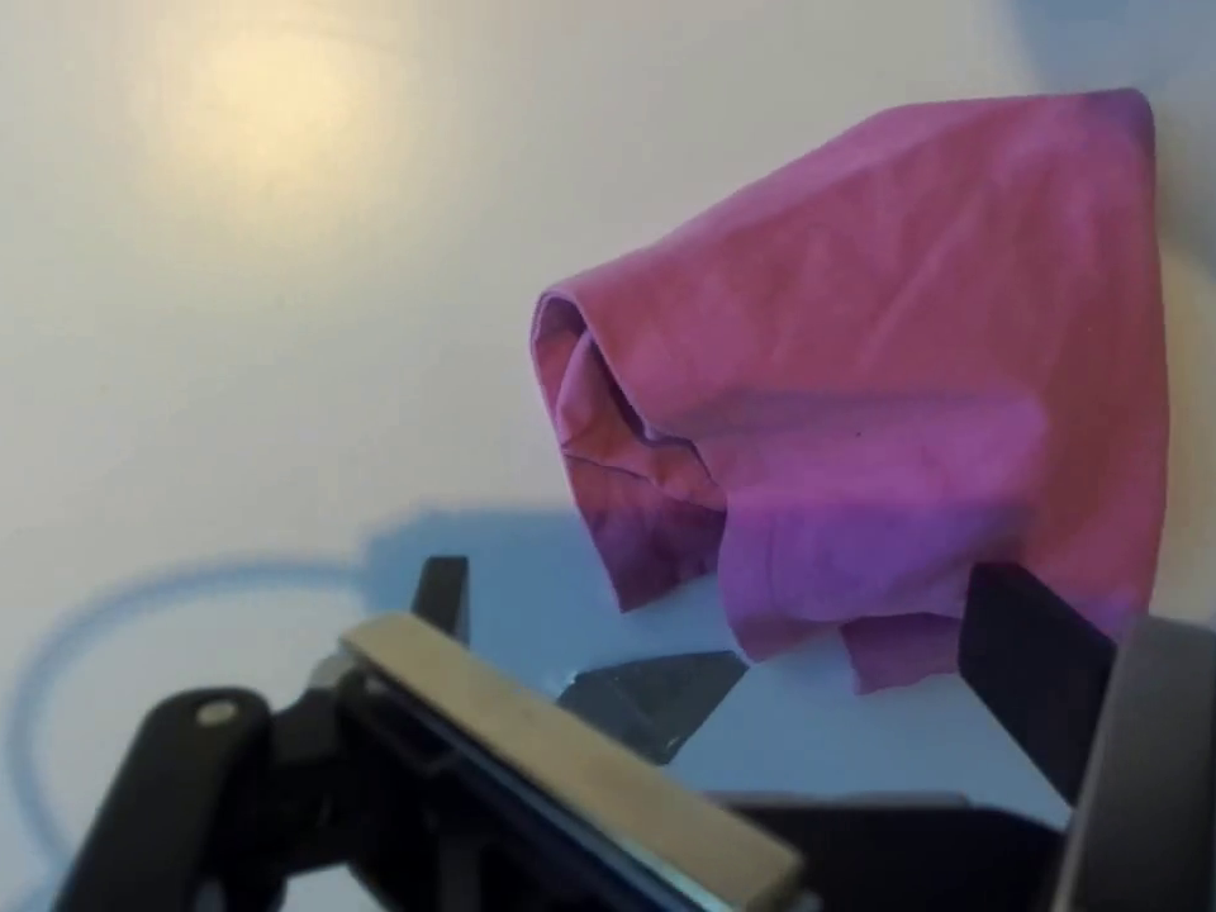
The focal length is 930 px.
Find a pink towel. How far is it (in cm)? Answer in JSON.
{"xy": [853, 378], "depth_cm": 25.3}
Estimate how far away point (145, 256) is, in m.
0.278
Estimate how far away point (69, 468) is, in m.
0.288
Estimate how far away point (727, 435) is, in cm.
26.9
